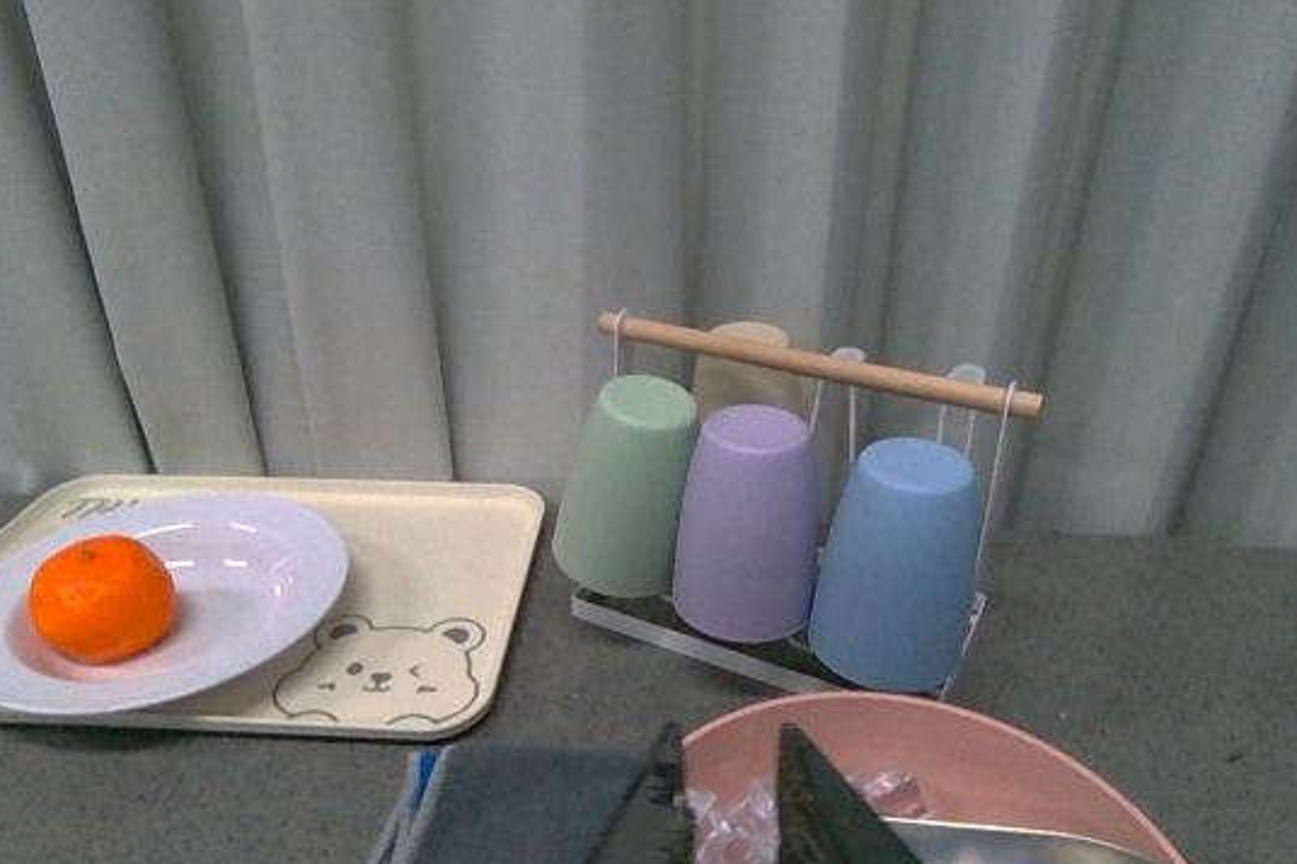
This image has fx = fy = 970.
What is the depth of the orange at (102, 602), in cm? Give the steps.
True span ~ 7.4 cm
Endpoints: (102, 536), (102, 661)
Span in pixels = 661 - 536 = 125 px
Depth = focal length * true span / span in pixels = 970 * 7.4 / 125 = 57.4 cm
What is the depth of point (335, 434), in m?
0.717
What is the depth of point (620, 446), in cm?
49.6
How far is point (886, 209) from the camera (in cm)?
64.4
